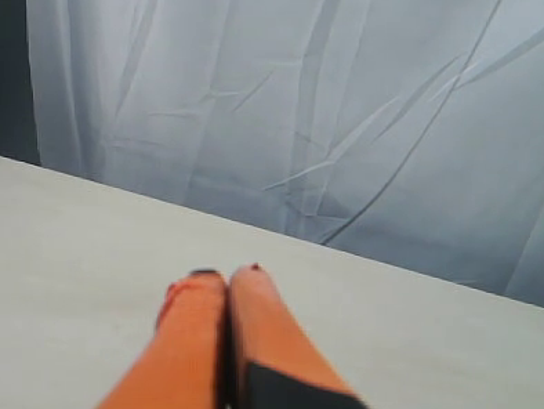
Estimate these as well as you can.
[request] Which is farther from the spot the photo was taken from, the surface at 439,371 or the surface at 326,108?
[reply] surface at 326,108
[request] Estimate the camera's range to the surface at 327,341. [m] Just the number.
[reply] 0.565
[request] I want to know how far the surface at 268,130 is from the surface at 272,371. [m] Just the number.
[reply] 0.693
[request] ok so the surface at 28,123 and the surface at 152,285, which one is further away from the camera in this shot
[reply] surface at 28,123
